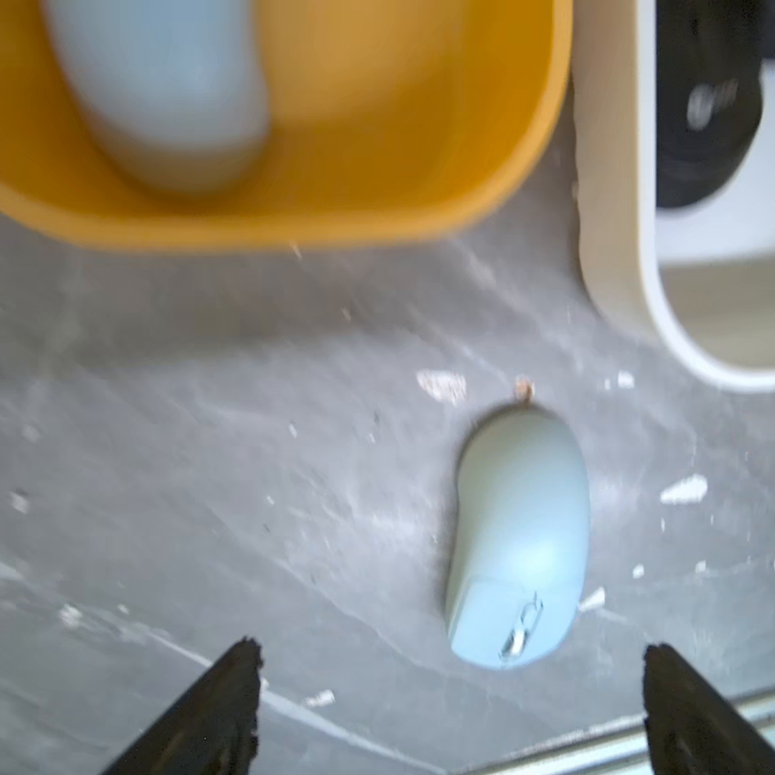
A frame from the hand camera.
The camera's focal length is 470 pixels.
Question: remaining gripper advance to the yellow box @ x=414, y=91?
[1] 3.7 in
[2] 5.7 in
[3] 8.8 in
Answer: 2

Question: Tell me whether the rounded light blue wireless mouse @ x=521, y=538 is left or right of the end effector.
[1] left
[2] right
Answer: 2

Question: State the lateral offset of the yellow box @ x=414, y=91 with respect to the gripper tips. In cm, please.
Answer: Left 1.1 cm

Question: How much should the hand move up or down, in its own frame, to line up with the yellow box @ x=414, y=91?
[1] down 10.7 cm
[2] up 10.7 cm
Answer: 2

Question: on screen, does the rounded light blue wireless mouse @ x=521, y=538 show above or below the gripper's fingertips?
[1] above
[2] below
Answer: 1

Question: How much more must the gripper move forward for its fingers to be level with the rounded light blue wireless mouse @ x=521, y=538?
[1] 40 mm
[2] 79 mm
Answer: 2

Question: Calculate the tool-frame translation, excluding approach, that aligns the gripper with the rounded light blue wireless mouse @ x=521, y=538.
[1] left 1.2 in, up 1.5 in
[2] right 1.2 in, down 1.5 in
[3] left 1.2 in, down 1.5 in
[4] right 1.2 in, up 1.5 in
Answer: 2

